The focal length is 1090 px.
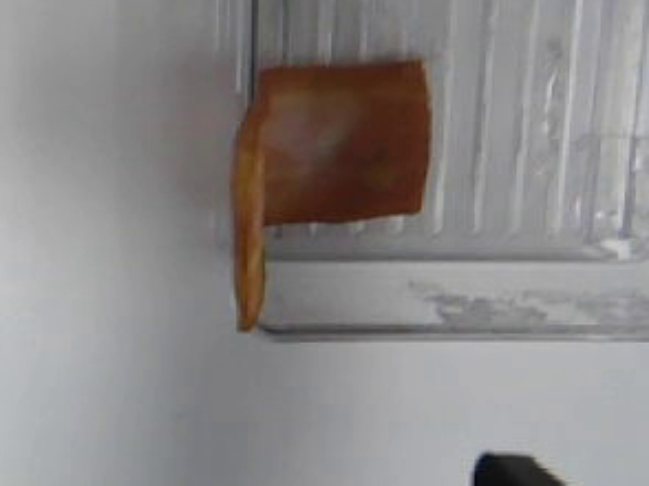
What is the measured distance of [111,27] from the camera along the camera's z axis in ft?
0.92

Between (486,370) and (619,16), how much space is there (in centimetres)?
10.4

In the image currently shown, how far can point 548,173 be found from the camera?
0.31 metres

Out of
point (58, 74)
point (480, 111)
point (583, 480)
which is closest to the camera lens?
point (58, 74)

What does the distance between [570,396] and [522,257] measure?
46 mm

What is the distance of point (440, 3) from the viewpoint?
296 millimetres

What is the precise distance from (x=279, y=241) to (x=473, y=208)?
5.5 centimetres

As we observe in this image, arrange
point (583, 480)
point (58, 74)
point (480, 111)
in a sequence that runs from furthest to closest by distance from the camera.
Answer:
point (583, 480), point (480, 111), point (58, 74)

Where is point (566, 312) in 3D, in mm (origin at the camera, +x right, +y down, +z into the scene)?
(69, 20, 324)

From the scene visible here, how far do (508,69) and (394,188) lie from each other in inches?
1.77

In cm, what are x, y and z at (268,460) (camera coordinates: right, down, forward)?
(-1.6, 6.3, 31.5)

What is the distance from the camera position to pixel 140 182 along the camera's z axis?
28.9cm

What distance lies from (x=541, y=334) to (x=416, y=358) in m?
0.04

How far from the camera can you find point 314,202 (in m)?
0.29

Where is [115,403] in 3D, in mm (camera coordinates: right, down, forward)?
(-59, 45, 302)

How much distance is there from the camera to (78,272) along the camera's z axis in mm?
291

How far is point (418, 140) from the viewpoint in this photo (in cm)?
29.7

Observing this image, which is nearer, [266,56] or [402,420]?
[266,56]

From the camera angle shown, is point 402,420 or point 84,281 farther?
point 402,420

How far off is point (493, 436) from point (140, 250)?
4.67 inches

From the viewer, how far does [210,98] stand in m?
0.29

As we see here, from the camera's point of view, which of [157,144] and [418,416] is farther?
[418,416]

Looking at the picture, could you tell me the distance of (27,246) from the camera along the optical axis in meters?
0.29
